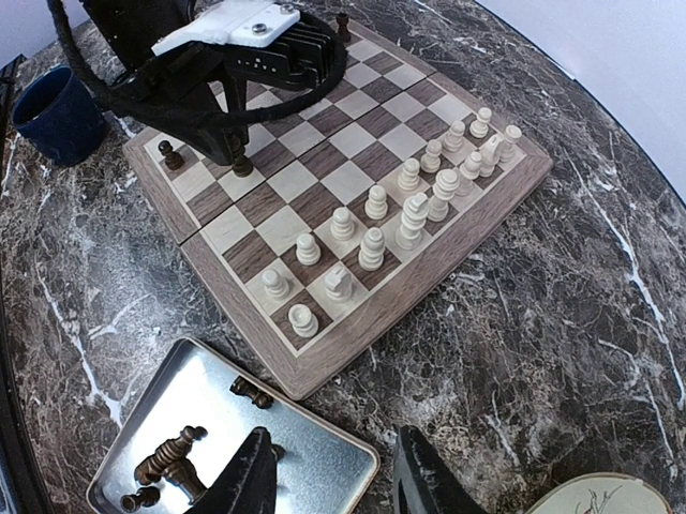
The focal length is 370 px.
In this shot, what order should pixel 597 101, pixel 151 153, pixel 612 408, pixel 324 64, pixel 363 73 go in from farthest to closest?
1. pixel 597 101
2. pixel 363 73
3. pixel 151 153
4. pixel 612 408
5. pixel 324 64

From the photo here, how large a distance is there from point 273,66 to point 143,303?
0.703ft

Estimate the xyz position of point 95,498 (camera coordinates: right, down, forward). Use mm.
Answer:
(-186, 188, 203)

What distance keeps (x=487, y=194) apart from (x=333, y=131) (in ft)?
0.443

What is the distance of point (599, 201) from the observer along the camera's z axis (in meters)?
0.289

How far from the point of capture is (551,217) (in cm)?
28.5

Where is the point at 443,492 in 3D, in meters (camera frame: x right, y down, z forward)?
(0.022, 0.047, 0.061)

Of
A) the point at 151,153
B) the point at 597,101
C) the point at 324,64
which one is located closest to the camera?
the point at 324,64

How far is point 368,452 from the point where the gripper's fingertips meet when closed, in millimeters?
140

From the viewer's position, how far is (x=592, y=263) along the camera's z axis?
267 mm

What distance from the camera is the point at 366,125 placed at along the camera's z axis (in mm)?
296

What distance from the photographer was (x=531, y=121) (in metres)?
0.327

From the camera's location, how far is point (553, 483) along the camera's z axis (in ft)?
0.669

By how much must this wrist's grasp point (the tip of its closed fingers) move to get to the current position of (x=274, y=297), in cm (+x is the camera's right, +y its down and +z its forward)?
(-3.9, -2.6, 14.6)

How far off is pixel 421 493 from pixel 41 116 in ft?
1.325

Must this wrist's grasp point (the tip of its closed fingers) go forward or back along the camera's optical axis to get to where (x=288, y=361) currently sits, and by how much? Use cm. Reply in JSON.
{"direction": "forward", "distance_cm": 13.4}

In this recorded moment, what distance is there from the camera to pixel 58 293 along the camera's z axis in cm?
27.9

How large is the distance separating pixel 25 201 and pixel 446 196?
0.447m

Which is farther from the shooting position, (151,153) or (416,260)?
(151,153)

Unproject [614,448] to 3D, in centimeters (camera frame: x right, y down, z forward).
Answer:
(22.5, 15.3, 20.7)

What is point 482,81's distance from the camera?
350 millimetres

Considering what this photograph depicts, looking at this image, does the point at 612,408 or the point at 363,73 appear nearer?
the point at 612,408

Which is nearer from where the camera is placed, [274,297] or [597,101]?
[274,297]

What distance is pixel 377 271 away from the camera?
24.8 centimetres

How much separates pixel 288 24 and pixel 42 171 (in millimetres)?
378

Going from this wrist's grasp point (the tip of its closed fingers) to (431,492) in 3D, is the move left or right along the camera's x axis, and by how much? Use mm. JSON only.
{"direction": "right", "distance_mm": 20}

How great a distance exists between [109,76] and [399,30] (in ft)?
1.268
